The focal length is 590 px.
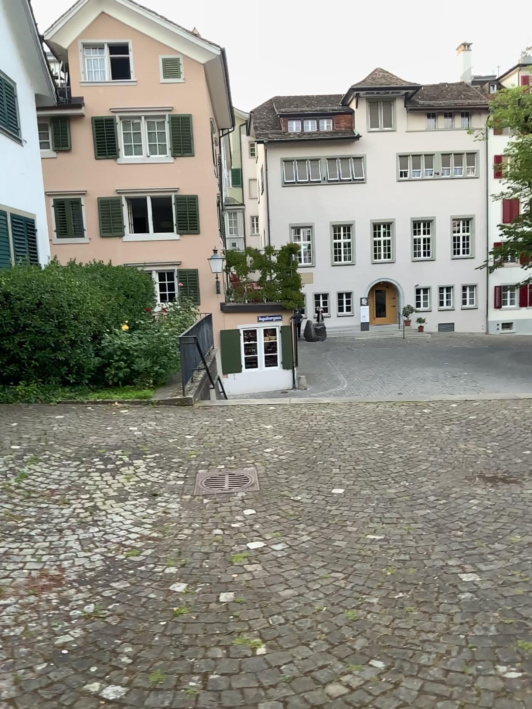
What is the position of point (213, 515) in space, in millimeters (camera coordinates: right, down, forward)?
(-412, 1249, 4527)

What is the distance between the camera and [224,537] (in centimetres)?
409

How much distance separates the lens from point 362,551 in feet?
12.4

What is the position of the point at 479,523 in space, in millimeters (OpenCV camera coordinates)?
(1488, 1200, 4137)

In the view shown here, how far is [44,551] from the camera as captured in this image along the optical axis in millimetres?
3865

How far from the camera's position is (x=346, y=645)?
2.70 metres

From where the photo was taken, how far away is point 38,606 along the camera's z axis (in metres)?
3.14

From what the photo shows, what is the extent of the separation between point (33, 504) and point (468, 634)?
3.39 meters

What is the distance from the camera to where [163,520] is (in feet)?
14.5

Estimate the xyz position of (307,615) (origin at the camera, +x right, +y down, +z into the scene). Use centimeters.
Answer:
(21, 133, 300)

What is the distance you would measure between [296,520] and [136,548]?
119cm

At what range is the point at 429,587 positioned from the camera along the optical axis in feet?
10.6

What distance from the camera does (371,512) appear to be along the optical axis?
14.7ft

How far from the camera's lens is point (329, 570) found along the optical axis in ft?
11.5
